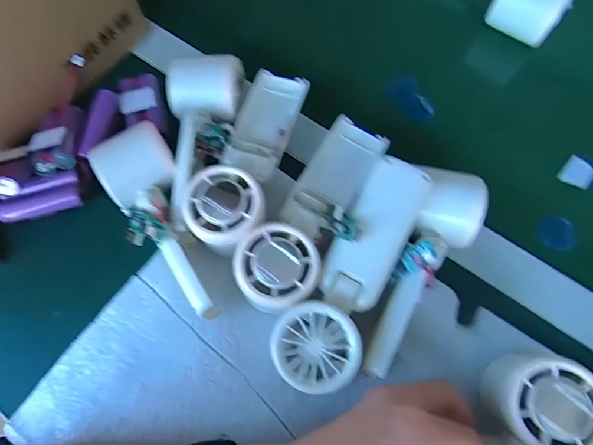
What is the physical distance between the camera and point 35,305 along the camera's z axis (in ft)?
1.062

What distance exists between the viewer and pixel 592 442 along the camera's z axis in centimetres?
24.1

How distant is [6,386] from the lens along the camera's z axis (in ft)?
0.985

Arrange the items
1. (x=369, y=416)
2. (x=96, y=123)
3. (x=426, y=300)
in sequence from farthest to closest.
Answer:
(x=96, y=123)
(x=426, y=300)
(x=369, y=416)

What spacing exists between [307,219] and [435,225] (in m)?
0.093

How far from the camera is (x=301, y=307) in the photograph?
0.261 meters

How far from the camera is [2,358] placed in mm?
310

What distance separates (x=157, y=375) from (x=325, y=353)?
12.7cm

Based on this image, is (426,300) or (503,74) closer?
(426,300)

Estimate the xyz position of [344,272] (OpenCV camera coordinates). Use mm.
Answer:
(32, 34, 280)

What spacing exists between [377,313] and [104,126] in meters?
0.275

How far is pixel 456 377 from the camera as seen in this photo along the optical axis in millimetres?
299

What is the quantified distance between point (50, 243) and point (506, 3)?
0.464 m

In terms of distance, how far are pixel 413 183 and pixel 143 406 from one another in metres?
0.245

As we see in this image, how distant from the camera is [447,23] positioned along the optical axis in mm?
477

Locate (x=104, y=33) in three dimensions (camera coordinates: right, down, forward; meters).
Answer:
(-0.172, -0.169, 0.359)

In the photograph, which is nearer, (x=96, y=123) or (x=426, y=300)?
(x=426, y=300)

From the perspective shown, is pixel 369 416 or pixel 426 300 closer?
pixel 369 416

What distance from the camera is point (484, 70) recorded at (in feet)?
1.524

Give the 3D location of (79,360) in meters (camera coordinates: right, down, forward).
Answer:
(-0.161, 0.103, 0.298)

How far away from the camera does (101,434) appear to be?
28.2 centimetres

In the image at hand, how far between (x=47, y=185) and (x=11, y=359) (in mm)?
141

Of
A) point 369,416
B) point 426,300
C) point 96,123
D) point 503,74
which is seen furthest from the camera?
point 503,74
